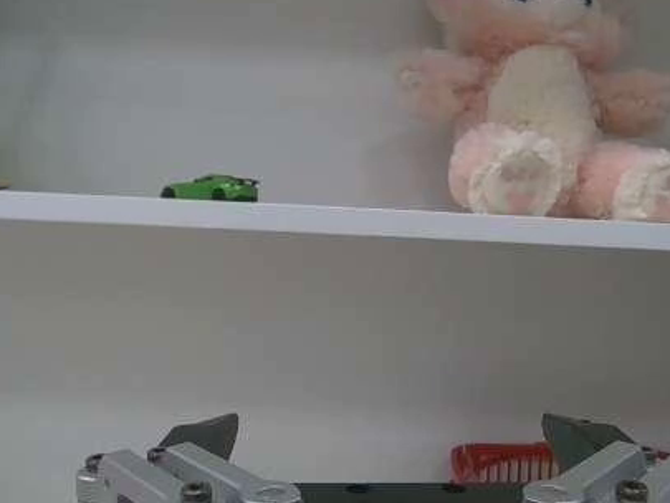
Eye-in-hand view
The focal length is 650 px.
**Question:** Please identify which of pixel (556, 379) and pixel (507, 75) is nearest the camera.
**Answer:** pixel (507, 75)

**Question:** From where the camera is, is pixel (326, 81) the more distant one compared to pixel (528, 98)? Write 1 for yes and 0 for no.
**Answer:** 1

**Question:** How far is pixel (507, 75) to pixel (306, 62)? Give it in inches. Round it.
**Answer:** about 8 inches

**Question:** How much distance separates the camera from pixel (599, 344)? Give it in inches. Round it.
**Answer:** about 27 inches

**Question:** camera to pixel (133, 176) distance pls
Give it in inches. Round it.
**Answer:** about 26 inches

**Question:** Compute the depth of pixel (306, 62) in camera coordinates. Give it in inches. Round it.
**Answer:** about 26 inches

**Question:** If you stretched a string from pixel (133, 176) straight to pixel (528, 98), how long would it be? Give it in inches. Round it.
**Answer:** about 15 inches

